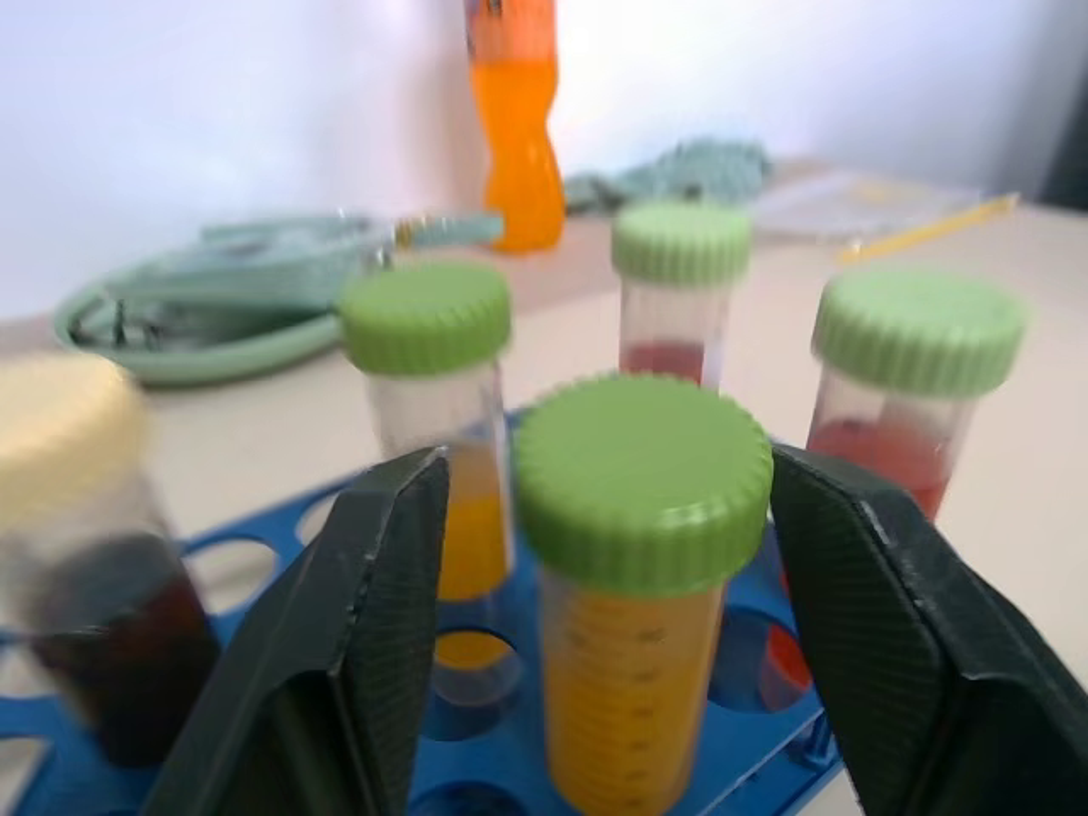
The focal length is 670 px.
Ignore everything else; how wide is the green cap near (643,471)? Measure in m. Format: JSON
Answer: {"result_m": 0.029}
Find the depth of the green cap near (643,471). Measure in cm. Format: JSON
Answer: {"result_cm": 7.9}
